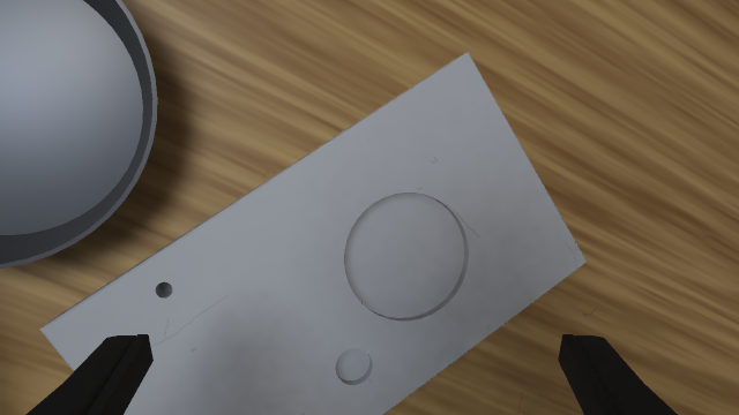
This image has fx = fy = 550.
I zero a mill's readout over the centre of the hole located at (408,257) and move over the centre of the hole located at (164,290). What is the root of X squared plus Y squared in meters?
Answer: 0.07 metres
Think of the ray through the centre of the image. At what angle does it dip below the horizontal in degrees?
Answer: 76 deg
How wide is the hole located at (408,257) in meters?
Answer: 0.04 metres
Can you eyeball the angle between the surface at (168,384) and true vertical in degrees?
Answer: 90 deg
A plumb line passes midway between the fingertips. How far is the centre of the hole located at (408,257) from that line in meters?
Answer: 0.03 metres
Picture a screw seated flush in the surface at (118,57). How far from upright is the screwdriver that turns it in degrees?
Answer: 0 deg
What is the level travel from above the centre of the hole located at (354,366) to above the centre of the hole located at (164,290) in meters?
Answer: 0.06 metres
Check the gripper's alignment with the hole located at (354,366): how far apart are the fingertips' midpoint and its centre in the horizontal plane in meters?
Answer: 0.03 metres
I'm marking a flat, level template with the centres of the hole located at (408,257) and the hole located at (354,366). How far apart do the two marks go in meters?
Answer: 0.03 metres
